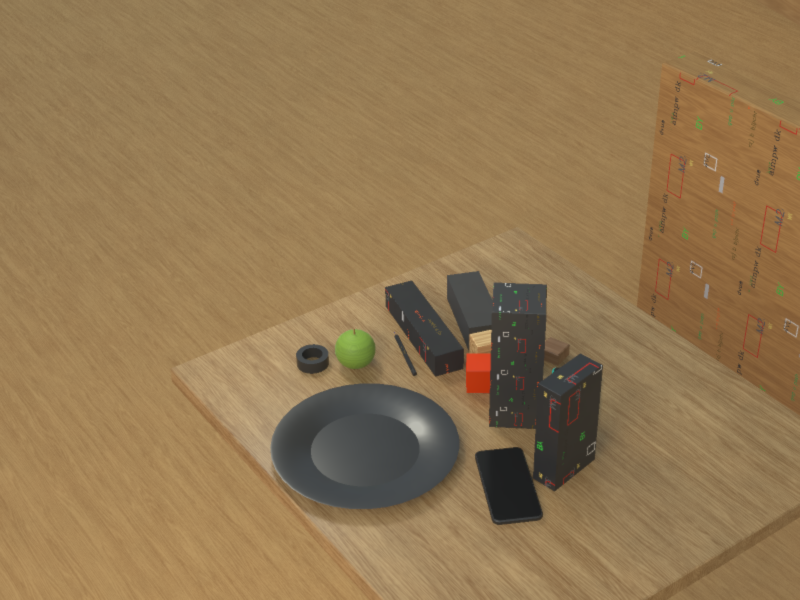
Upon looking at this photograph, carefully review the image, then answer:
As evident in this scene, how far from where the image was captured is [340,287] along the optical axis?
363.5 centimetres

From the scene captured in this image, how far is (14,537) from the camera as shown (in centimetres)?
286.8

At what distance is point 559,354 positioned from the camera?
1.998 m

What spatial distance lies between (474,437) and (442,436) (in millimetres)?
49

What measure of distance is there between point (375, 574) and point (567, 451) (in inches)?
12.22

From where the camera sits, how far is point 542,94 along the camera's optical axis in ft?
15.054

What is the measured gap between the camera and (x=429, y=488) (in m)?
1.770

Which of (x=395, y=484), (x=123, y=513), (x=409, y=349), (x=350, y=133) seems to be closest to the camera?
(x=395, y=484)

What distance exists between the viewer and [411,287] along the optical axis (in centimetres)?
211.9

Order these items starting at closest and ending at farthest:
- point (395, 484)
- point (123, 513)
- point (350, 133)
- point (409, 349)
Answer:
1. point (395, 484)
2. point (409, 349)
3. point (123, 513)
4. point (350, 133)

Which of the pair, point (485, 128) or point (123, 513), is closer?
point (123, 513)

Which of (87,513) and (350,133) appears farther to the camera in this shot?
(350,133)

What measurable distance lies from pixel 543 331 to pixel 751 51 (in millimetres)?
3393

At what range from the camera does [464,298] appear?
2.081 m

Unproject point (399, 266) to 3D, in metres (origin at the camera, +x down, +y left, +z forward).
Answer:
(-0.095, 0.001, 3.716)

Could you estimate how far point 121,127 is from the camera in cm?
444.5

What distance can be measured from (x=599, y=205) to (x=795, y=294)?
1.104 m

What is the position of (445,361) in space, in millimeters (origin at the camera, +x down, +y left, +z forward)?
(93, -69, 1983)

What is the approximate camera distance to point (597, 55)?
4.843 meters

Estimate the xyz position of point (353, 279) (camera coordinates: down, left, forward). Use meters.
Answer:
(-0.057, 0.130, 3.667)

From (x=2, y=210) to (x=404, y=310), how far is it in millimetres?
2317

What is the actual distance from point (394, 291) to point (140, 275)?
5.747 ft
